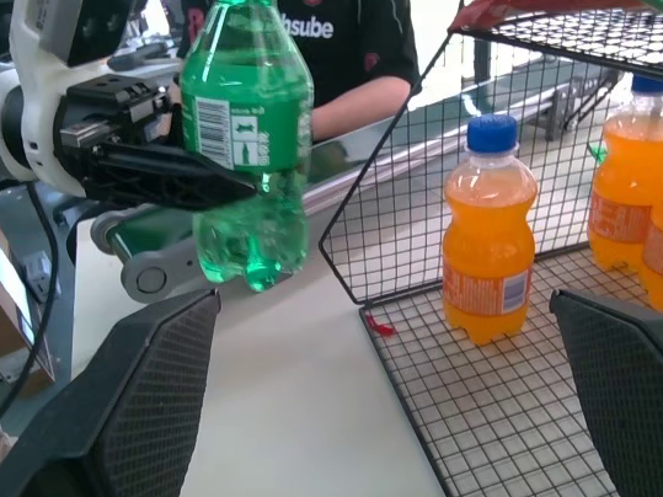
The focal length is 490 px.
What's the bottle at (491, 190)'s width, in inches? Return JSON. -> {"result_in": 2.1}
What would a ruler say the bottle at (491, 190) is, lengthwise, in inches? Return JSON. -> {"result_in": 6.2}
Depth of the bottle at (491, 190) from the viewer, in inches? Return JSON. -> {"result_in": 11.6}
